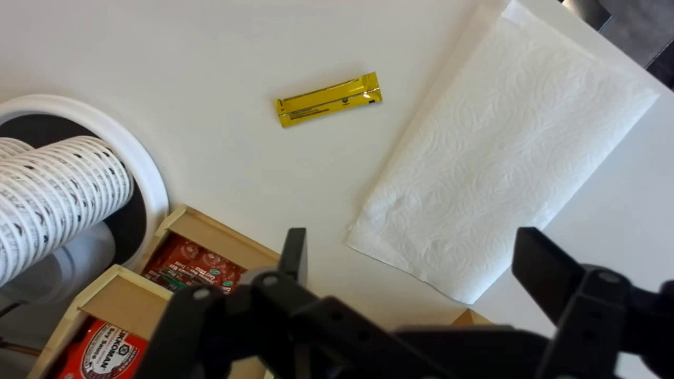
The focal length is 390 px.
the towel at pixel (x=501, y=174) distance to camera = 15.5 in.
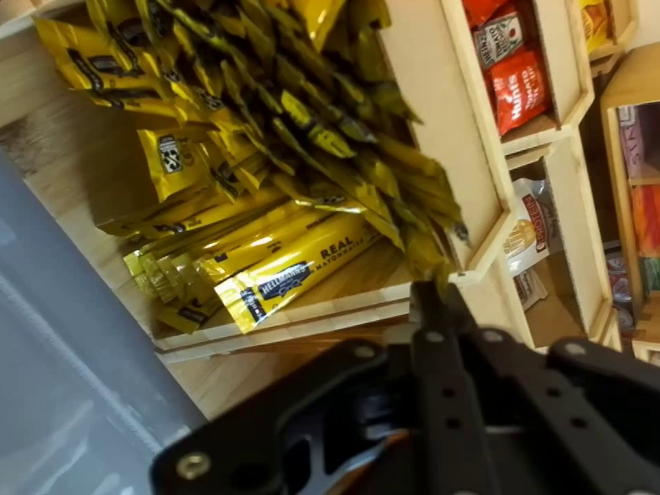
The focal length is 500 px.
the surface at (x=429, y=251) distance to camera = 6.7 in.
